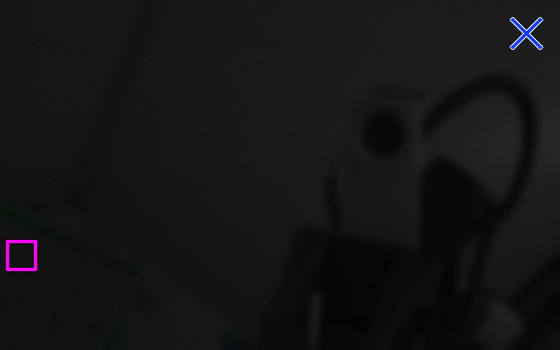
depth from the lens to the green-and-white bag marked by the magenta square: 0.333 meters
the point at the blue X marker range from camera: 0.613 meters
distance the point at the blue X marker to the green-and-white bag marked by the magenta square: 0.848 meters
